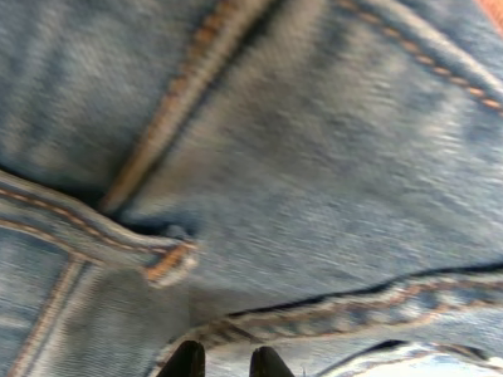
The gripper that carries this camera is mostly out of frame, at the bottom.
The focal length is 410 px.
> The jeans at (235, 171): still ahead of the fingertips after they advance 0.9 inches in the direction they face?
Yep.
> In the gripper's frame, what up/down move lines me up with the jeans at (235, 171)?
1.2 inches up.
